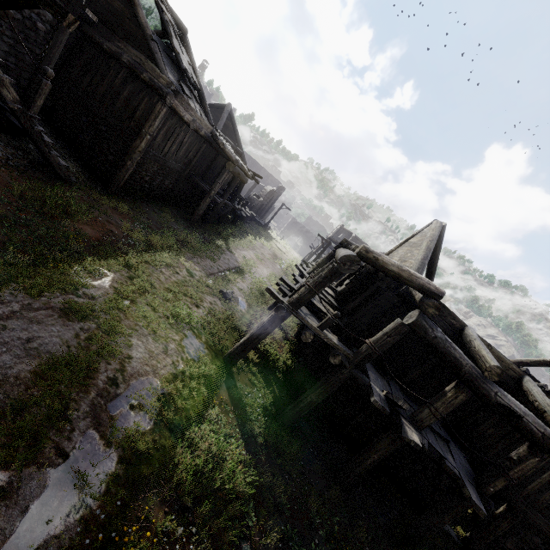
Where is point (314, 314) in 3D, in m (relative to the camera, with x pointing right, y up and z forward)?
(1.41, -1.38, 9.72)

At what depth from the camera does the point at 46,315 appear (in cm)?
530

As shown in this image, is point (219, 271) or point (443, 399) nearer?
point (443, 399)

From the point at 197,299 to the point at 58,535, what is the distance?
7.33 metres

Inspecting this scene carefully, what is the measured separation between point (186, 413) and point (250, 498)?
2159mm

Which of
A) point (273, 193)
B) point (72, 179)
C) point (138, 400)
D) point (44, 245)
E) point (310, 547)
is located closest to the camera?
point (138, 400)

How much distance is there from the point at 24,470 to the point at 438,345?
8.22 meters

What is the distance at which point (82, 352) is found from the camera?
5195 mm

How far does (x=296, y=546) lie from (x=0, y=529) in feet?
16.3

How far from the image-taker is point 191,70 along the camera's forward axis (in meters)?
14.9

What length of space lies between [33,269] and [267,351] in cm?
728

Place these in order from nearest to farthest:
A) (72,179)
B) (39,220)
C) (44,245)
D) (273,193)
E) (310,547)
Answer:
(310,547) < (44,245) < (39,220) < (72,179) < (273,193)

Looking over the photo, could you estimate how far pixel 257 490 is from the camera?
5.93 metres

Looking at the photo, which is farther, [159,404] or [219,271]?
[219,271]

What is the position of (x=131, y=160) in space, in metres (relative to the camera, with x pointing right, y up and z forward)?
(-6.37, 5.07, 12.16)

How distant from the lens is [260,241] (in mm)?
28594

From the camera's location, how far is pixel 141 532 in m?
3.86

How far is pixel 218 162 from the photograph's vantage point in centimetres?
2036

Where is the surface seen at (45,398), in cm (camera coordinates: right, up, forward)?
(-342, -184, 411)

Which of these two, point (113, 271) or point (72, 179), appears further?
point (72, 179)

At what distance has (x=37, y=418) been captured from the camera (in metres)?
3.82

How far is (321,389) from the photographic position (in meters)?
7.65

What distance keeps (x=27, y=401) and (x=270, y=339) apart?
877cm
